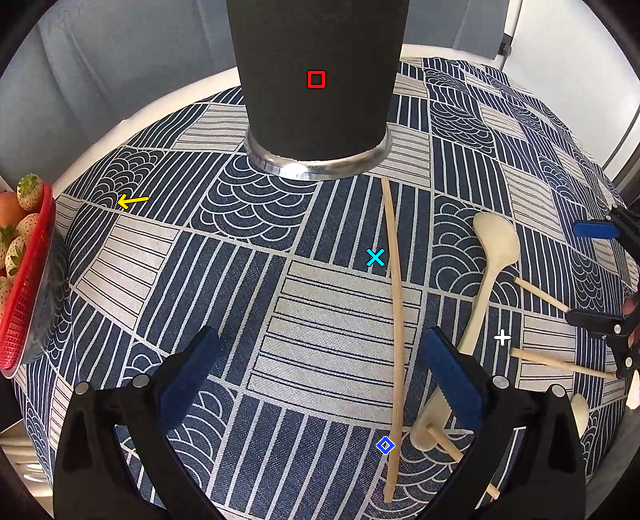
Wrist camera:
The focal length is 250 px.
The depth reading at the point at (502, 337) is 108 millimeters.
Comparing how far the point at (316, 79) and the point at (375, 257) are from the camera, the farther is the point at (375, 257).
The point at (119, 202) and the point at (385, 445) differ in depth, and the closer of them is the point at (385, 445).
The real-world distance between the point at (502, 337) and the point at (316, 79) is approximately 172 millimeters.
